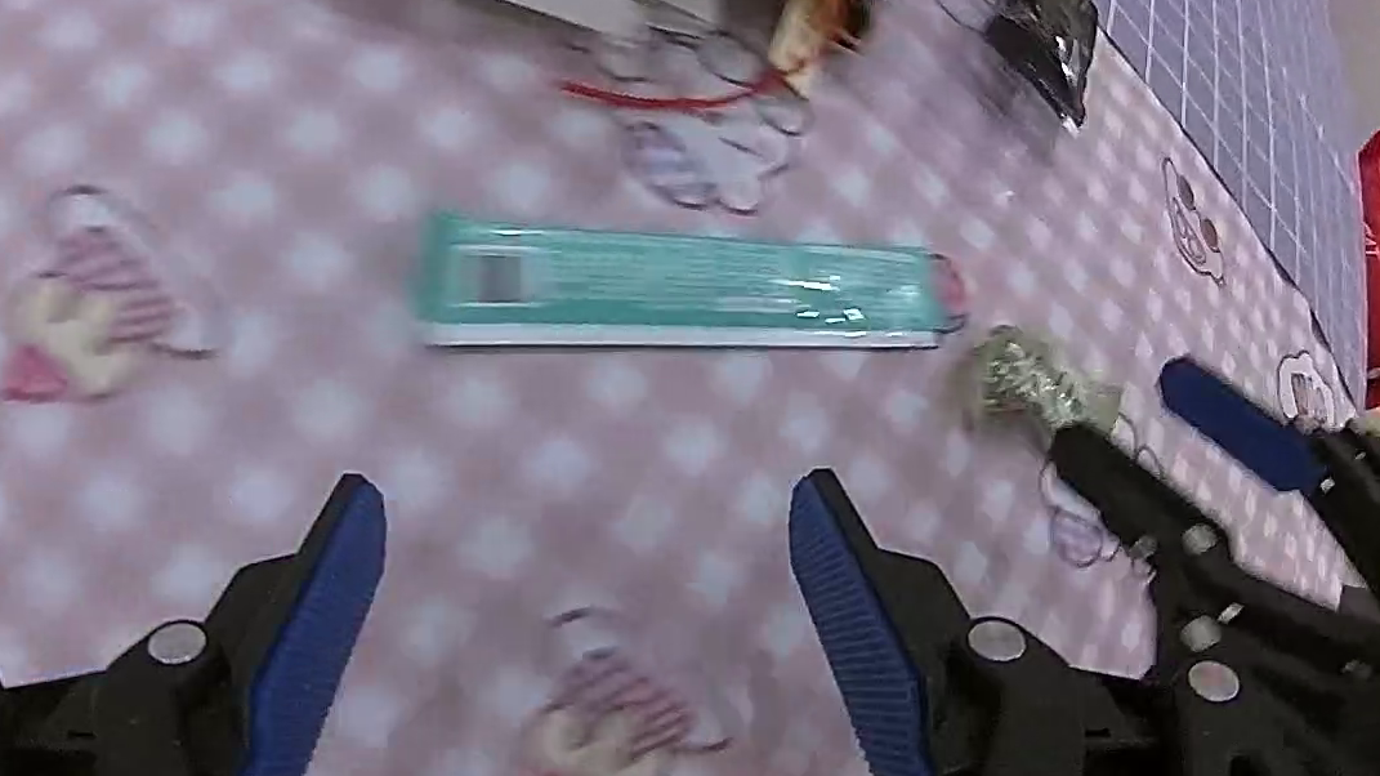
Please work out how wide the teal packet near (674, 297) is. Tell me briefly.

The teal packet near (674, 297) is approximately 2.8 cm in width.

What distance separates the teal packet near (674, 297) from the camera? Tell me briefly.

Along the camera's viewing axis, the teal packet near (674, 297) is 18.5 cm out.

